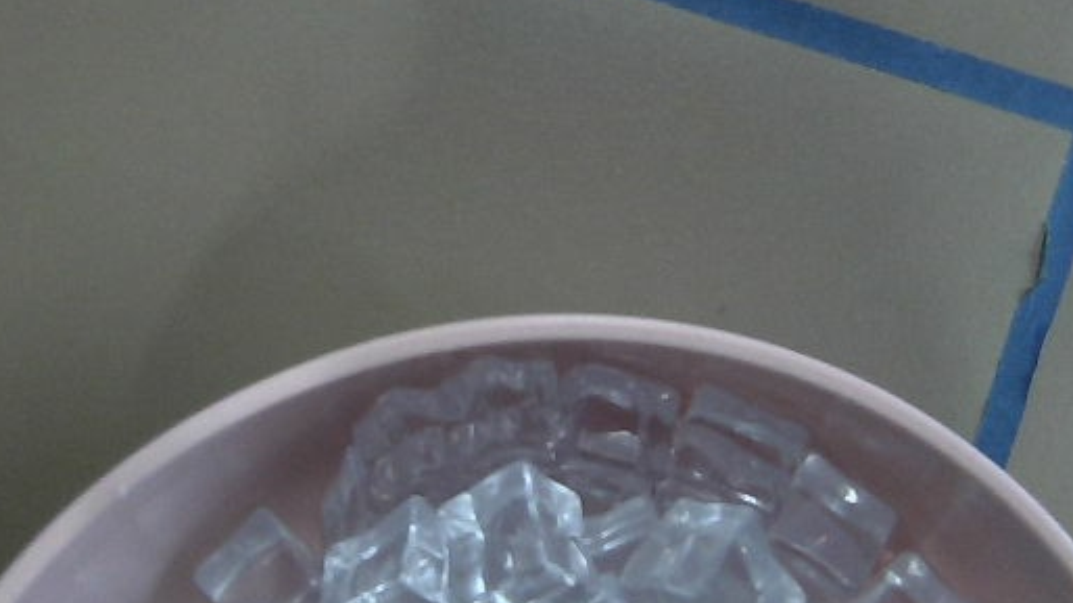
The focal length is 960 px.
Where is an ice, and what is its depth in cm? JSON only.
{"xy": [831, 528], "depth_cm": 18.5}
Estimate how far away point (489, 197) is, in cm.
23.0
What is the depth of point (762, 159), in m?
0.233
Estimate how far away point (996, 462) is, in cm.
24.2
